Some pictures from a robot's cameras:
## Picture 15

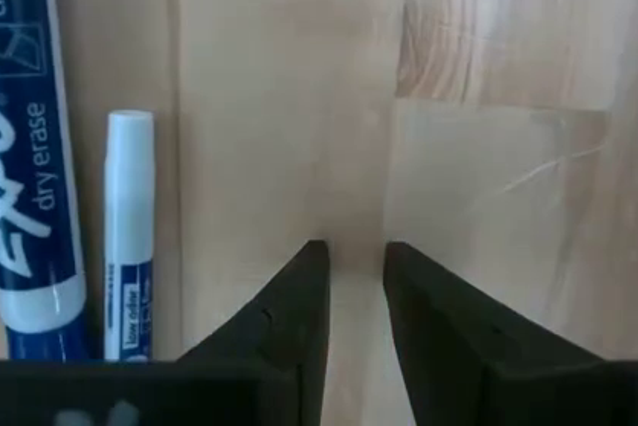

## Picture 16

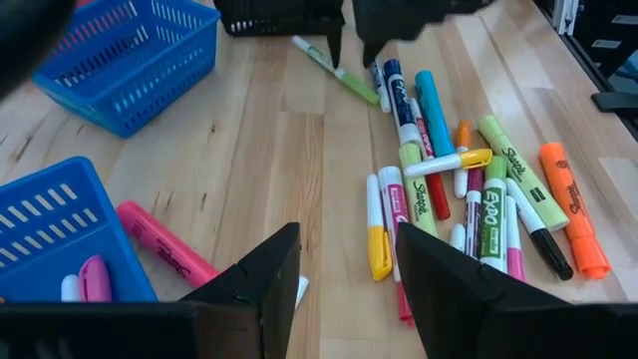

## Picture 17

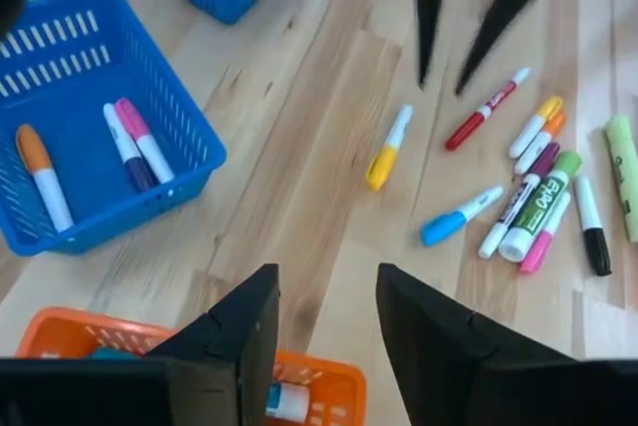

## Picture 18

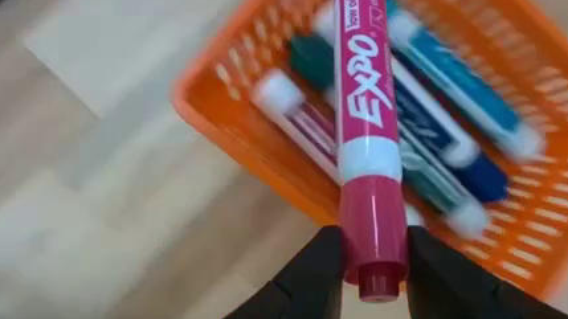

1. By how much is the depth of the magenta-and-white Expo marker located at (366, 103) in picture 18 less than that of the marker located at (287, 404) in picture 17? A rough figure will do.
81 mm.
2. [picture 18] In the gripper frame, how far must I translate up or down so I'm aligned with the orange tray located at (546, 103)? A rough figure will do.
20 mm up.
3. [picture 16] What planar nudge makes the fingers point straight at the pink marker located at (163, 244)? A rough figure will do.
115 mm left and 56 mm down.
